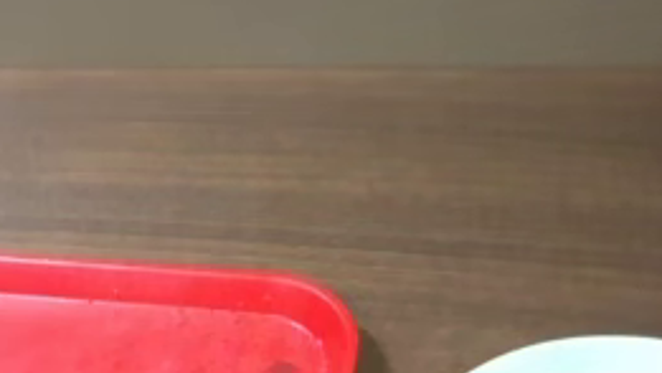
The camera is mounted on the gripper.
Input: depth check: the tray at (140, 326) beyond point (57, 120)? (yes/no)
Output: no
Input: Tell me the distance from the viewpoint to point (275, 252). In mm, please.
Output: 436mm
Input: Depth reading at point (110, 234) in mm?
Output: 457mm
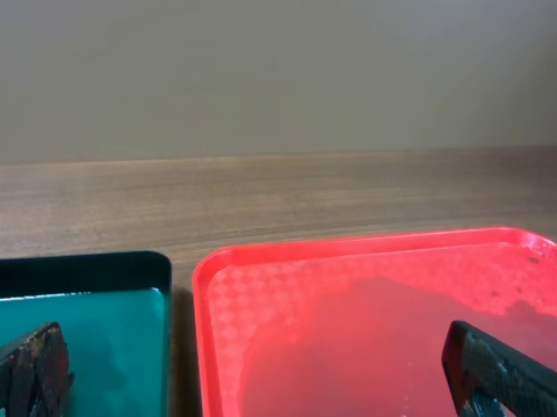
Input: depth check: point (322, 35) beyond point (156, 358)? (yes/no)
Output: yes
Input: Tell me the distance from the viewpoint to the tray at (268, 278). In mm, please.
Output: 370mm
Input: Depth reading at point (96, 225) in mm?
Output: 429mm
